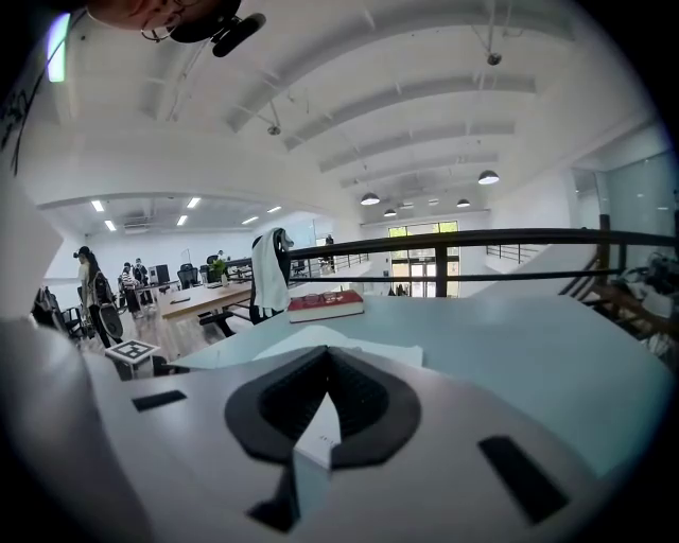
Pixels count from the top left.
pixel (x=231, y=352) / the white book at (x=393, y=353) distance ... 0.42m
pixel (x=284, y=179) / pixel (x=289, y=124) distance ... 1.32m
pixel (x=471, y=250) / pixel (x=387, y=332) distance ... 7.40m
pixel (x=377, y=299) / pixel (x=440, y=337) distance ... 0.36m
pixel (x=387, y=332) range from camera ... 0.42m
